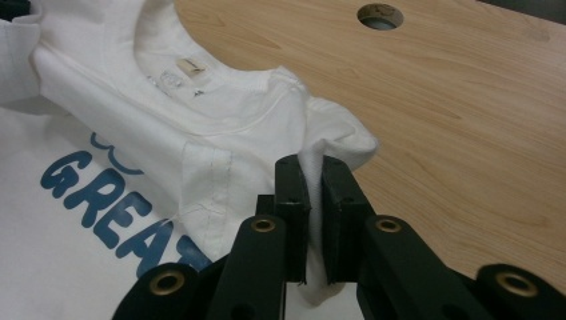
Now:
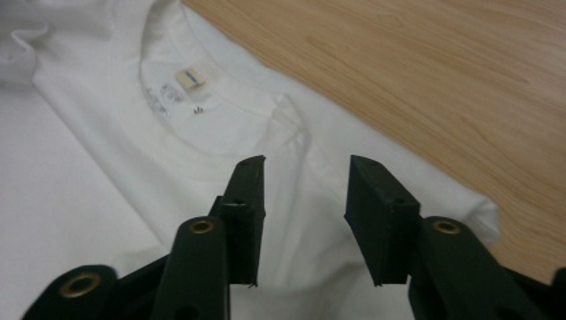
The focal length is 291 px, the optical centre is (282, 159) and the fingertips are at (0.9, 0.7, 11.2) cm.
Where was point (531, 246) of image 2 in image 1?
[461, 256]
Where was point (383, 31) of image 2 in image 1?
[342, 83]
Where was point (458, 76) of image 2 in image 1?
[404, 118]
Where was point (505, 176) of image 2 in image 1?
[440, 200]
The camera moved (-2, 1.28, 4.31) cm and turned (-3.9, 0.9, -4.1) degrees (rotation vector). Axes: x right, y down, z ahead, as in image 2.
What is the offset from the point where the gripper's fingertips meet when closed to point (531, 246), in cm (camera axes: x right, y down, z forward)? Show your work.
Same point in image 1: (461, 256)
Lens distortion: small
With the camera's turn undone = (461, 256) rotated by (3.9, -0.9, 4.1) degrees = (445, 246)
Shift in x = 445 − 531 = -86 px
Pixels from centre = 445 − 282 = 163 px
Depth = (focal length × move right − pixels from centre × move ahead) / shift = (291 × (-2) − 163 × 4.31) / (-86) = (-582 − 702.53) / (-86) = -1284.53 / (-86) = 14.9 cm
Right of the camera ≈ 12.9 cm
Down from the camera ≈ 4.5 cm
Offset = (right, down, depth) − fingertips = (12.9, 4.5, 14.9) − (0.9, 0.7, 11.2) = (12.0, 3.8, 3.7) cm
Would closing now pinch that exact spot? no
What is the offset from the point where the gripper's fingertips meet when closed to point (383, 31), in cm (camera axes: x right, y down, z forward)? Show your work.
Same point in image 1: (342, 83)
Lens distortion: small
With the camera's turn undone = (342, 83) rotated by (3.9, -0.9, 4.1) degrees = (344, 66)
Shift in x = 344 − 383 = -39 px
Pixels from centre = 344 − 282 = 62 px
Depth = (focal length × move right − pixels from centre × move ahead) / shift = (291 × (-2) − 62 × 4.31) / (-39) = (-582 − 267.22) / (-39) = -849.22 / (-39) = 21.8 cm
Right of the camera = (x − centre x) × depth / focal length = (383 − 282) × 21.8 / 291 = 7.6 cm
Down from the camera = (y − centre y) × depth / focal length = (31 − 159) × 21.8 / 291 = -9.6 cm
Offset = (right, down, depth) − fingertips = (7.6, -9.6, 21.8) − (0.9, 0.7, 11.2) = (6.7, -10.3, 10.6) cm
Would closing now pinch that exact spot? no
